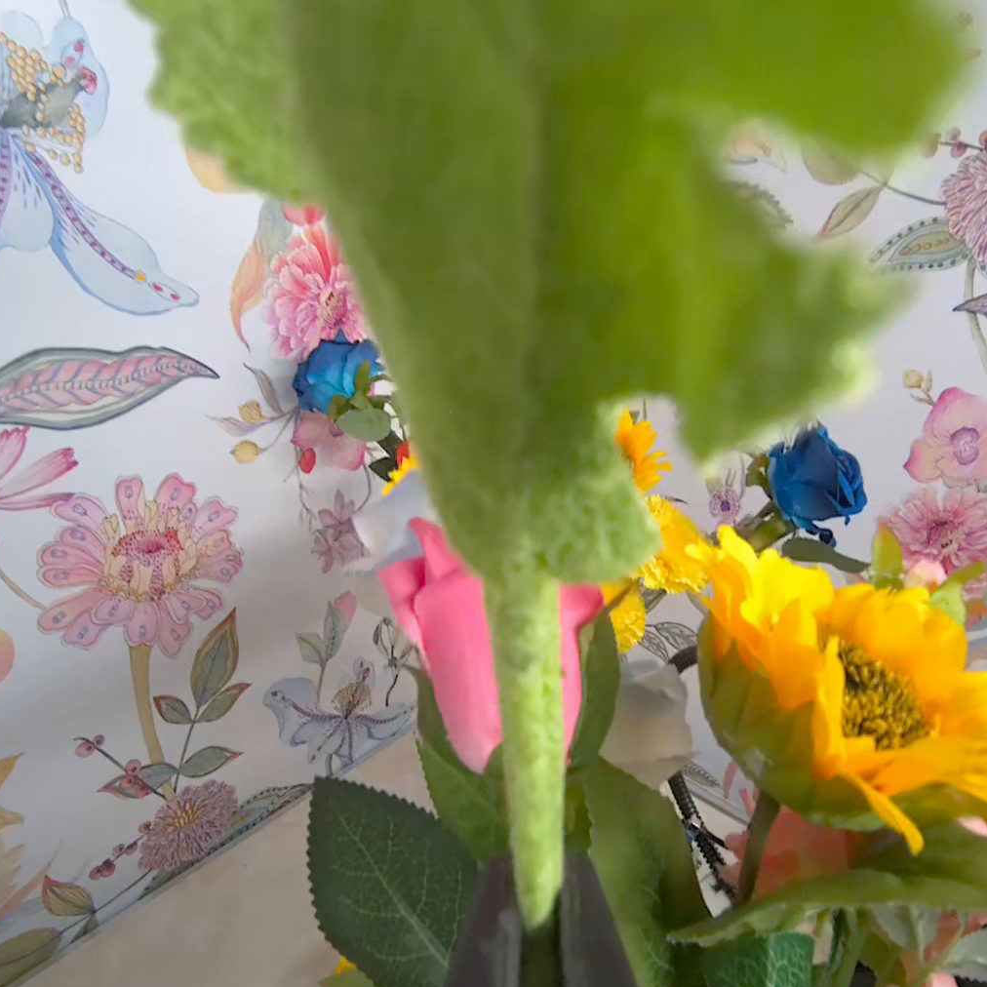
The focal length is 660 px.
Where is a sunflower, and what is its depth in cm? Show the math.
Pixel: (853, 715)
Opposite edges: (817, 820), (889, 589)
Apparent size = sqrt((889 - 817)**2 + (820 - 589)**2) = 242 px
Actual size ~ 6.1 cm
Depth = focal length * actual size / apparent size = 660 * 6.1 / 242 = 16.6 cm
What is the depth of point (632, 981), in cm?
7.0
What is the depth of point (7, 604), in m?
0.45
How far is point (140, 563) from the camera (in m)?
0.51
